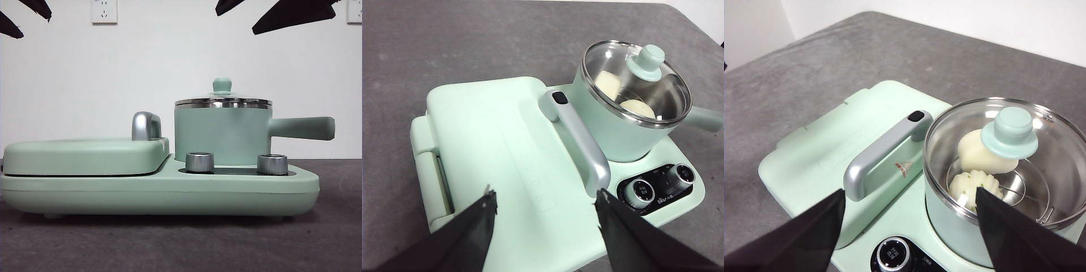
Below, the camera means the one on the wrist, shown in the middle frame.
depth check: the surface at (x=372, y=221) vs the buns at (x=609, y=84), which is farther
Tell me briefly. It would be the buns at (x=609, y=84).
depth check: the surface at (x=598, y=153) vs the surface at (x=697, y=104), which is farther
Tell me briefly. It would be the surface at (x=697, y=104).
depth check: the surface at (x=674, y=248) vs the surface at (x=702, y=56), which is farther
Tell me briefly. It would be the surface at (x=702, y=56).
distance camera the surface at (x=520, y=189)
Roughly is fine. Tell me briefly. About 27 cm.
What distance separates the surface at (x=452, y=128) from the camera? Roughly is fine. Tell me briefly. Its depth is about 29 cm.
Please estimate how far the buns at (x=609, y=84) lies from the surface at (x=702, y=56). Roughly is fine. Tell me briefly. About 57 cm.
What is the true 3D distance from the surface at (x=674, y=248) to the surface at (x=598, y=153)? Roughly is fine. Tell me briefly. Roughly 20 cm in a straight line.
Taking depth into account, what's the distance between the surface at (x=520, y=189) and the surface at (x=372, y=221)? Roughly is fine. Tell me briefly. My estimate is 18 cm.
